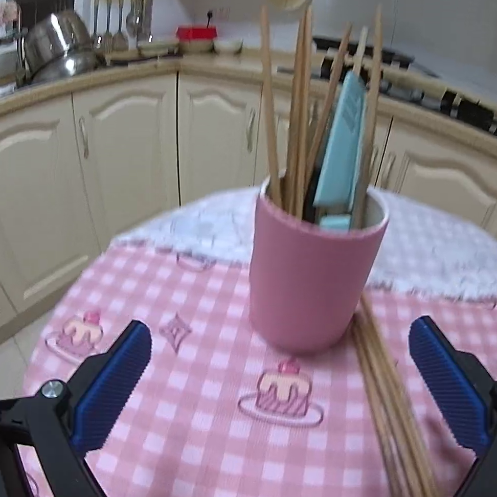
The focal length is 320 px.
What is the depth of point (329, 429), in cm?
17.2
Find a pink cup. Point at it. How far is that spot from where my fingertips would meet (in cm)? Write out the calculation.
Where the fingertips would meet: at (279, 314), depth ~ 13.1 cm
Pink cup: at (308, 272), depth ~ 17.4 cm
Ahead = object depth - fingertip depth = 17.4 - 13.1 = 4.3 cm
Right of the fingertips ~ 1.6 cm
Down from the fingertips ~ -1.3 cm
Straight-line distance = sqrt(ahead**2 + right**2 + down**2) = sqrt(4.3**2 + 1.6**2 + (-1.3)**2) = 4.8 cm
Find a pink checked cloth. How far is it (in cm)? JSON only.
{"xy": [206, 468], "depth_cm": 14.1}
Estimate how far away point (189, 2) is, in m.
1.427
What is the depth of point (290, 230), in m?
0.164
